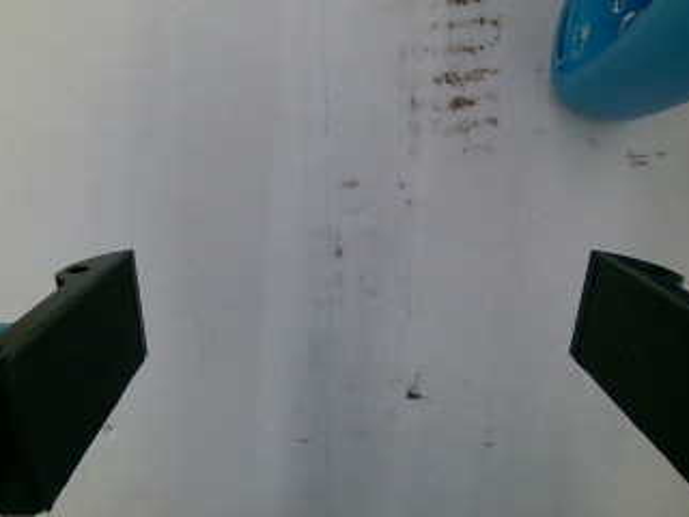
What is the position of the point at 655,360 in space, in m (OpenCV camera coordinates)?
(0.053, 0.017, 0.082)

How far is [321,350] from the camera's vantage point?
22.3 cm

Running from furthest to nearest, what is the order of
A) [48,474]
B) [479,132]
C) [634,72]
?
[479,132] > [634,72] > [48,474]

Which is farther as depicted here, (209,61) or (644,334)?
(209,61)

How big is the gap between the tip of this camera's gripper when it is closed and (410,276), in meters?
0.109

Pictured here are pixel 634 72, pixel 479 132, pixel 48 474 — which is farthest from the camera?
pixel 479 132

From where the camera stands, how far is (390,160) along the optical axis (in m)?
0.215

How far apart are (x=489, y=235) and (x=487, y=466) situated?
10.9cm

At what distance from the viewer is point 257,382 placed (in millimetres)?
225

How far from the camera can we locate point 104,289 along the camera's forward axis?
0.274ft

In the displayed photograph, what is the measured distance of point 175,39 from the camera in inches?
8.38

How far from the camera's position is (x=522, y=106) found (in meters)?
0.211

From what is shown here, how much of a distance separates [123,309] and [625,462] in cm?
23.5

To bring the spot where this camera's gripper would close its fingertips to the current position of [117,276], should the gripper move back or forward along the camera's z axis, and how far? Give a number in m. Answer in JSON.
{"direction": "back", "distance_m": 0.026}

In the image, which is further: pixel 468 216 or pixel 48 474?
pixel 468 216

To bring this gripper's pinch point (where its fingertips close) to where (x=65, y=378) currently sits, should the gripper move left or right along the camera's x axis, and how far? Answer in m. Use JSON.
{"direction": "left", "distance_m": 0.047}

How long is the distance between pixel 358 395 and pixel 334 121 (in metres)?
0.129

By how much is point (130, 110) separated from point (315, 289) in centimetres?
12.3

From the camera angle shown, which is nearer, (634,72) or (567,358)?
(634,72)

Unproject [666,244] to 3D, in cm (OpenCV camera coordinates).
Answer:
(14.2, -0.6, 21.5)

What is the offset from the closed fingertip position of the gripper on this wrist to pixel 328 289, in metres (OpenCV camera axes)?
(-0.011, 0.007, 0.107)

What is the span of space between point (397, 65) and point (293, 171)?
6.6cm

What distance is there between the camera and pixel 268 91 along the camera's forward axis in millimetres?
214

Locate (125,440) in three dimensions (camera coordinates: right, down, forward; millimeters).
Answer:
(-111, 92, 230)

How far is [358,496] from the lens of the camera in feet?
0.749

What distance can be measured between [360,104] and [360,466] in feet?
0.563

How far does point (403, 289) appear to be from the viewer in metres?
0.220
